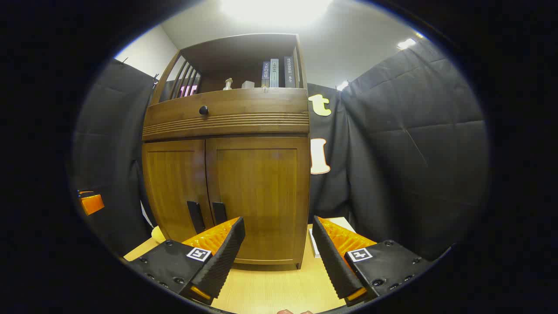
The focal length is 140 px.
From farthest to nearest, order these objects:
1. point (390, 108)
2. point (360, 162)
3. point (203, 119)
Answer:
1. point (360, 162)
2. point (390, 108)
3. point (203, 119)

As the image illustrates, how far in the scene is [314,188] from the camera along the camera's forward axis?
1.07 meters

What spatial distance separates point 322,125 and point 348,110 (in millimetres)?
280

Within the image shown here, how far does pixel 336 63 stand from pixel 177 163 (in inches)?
69.06

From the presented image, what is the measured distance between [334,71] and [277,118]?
1.37 metres

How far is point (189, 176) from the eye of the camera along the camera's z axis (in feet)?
1.14

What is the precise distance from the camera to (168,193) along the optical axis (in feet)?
1.12

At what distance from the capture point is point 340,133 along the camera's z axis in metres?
1.09

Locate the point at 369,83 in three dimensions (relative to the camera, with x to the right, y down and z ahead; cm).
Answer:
(67.9, -65.7, 73.5)

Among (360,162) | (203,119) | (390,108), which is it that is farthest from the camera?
(360,162)

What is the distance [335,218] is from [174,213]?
0.81m

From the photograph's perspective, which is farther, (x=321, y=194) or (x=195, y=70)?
(x=321, y=194)

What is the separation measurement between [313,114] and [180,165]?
3.479 feet

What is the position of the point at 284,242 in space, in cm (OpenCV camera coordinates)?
(1.5, 29.5, 37.4)

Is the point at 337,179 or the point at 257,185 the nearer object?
the point at 257,185

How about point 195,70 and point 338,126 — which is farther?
point 338,126

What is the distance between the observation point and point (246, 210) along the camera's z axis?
1.188ft

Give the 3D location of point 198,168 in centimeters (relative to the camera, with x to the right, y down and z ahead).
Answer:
(-23.1, 2.5, 34.9)

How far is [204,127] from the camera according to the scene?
34.3cm

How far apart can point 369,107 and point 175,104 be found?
3.632 feet

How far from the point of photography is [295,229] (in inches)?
14.65

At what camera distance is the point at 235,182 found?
357 mm

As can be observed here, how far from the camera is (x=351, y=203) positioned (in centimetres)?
93.4
